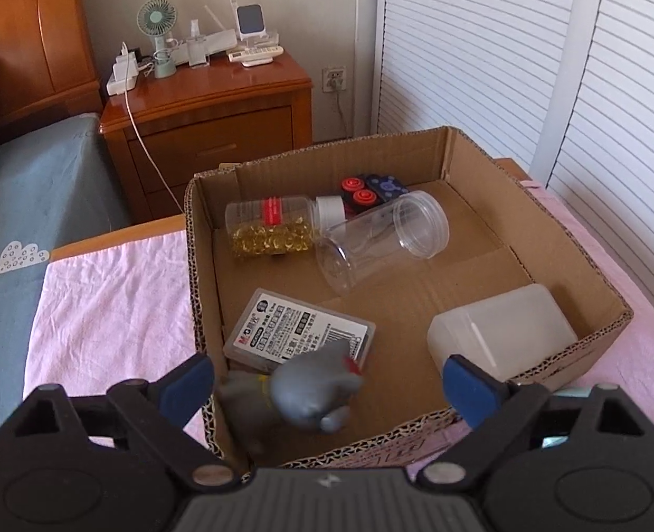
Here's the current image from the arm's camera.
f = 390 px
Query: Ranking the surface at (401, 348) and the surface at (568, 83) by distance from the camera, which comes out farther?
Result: The surface at (568, 83) lies farther out.
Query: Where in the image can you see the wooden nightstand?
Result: (207, 117)
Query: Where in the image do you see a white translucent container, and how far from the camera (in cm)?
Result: (500, 333), 21.5 cm
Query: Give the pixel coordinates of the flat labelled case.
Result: (301, 333)
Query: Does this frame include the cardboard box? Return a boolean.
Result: true
